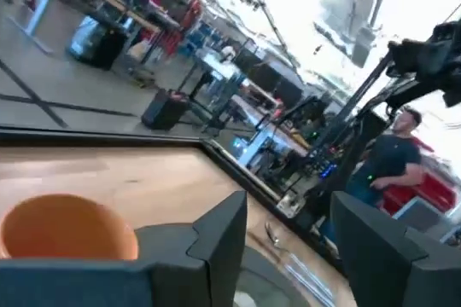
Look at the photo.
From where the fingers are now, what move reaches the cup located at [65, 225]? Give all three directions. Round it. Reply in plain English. About 15 cm to the left, 6 cm down and 7 cm forward.
